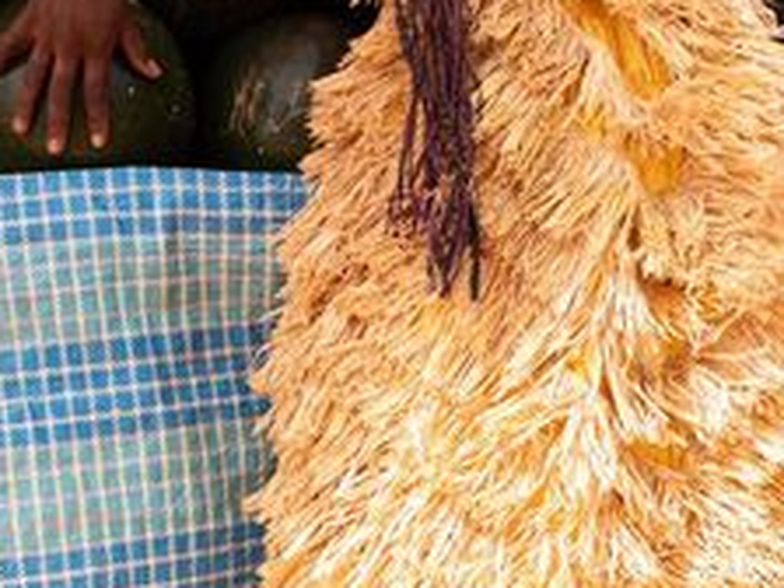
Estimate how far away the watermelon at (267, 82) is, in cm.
287.3
